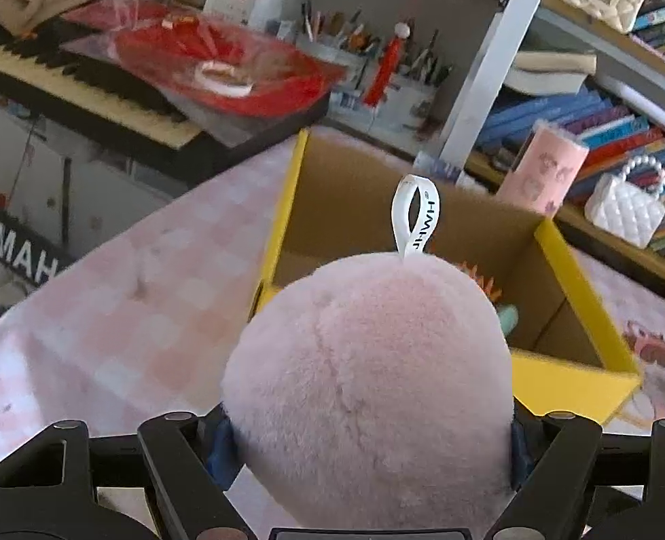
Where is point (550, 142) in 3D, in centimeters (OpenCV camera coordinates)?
(27.8, -16.5, 59.5)

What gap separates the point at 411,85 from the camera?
34.92 inches

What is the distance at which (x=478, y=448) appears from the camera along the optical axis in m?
0.102

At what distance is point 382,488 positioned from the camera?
0.329 feet

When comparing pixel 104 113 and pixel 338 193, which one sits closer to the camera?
pixel 338 193

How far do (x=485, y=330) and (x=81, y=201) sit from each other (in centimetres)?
125.8

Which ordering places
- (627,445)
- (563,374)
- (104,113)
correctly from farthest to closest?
(104,113) → (563,374) → (627,445)

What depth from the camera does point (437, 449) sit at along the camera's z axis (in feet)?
0.330

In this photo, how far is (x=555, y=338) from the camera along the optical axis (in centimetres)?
37.9

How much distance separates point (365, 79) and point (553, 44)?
1.190 feet

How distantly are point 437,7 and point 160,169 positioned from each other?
2.212ft

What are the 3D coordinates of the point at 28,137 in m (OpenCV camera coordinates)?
(-0.802, -0.342, 1.122)

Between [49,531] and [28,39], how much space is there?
2.934ft

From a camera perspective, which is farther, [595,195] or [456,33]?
[456,33]

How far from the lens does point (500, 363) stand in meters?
0.110

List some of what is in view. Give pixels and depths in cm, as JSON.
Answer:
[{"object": "keyboard", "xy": [31, 60], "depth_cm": 64.1}, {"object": "pink plush toy", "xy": [371, 386], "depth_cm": 10.3}, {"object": "open yellow cardboard box", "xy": [566, 386], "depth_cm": 27.2}]

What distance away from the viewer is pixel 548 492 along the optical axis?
2.68 inches

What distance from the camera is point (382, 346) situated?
4.12 inches
